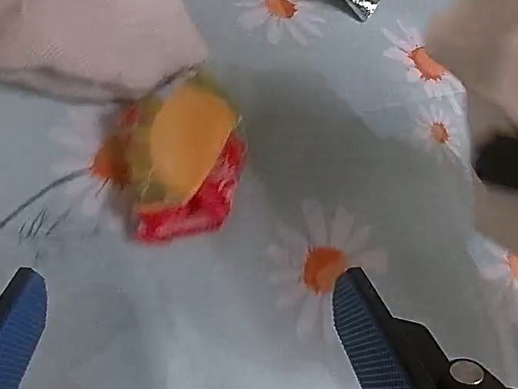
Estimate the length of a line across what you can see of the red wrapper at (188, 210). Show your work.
True size ≈ 4.7 cm
Edge pixels: (149, 243), (242, 167)
Size in pixels = √((242 − 149)² + (243 − 167)²) = 120 px
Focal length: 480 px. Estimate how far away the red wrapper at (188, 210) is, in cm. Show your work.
Depth = focal length × true size / size in pixels = 480 × 4.7 / 120 = 18.8 cm
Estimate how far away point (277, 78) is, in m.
0.232
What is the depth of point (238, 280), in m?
0.182
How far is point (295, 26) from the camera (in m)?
0.253
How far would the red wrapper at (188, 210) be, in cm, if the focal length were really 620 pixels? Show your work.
Depth = focal length × true size / size in pixels = 620 × 4.7 / 120 = 24.3 cm
